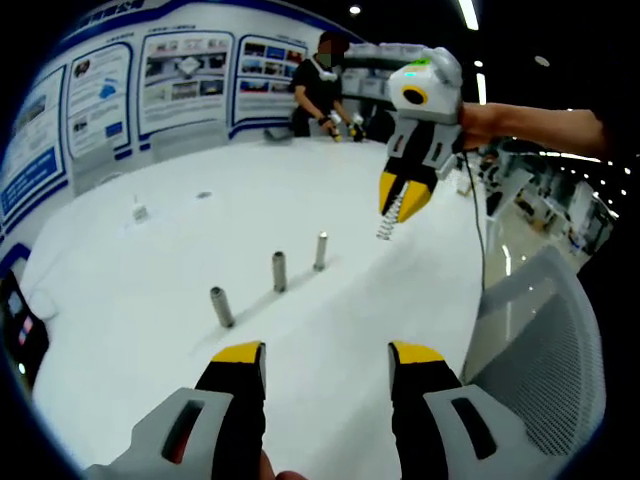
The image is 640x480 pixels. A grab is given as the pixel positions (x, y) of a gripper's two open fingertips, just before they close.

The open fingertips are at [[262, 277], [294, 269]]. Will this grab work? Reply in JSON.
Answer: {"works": true}

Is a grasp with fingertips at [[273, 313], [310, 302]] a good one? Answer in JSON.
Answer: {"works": false, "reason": "misses"}

